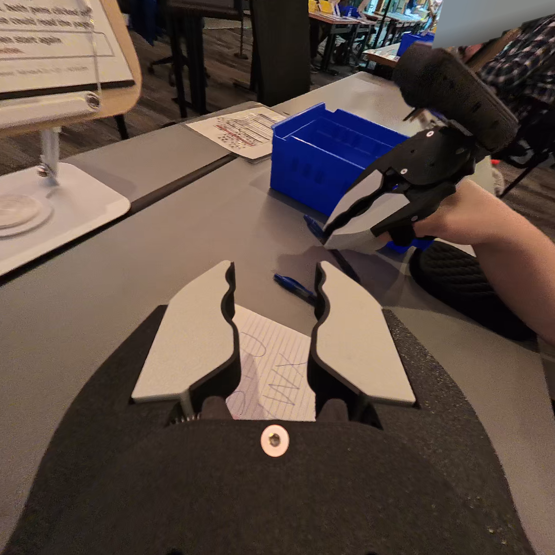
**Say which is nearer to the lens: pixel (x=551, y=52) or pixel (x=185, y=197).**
pixel (x=185, y=197)

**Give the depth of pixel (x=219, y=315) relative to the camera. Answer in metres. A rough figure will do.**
0.09 meters

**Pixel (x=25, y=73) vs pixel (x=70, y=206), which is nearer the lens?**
pixel (x=25, y=73)

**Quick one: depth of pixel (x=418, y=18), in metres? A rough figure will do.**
4.25 meters

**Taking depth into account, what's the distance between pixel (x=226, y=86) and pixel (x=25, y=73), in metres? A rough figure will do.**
3.47 meters

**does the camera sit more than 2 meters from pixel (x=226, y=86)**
yes

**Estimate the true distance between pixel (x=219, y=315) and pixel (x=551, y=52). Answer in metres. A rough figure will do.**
2.15 meters

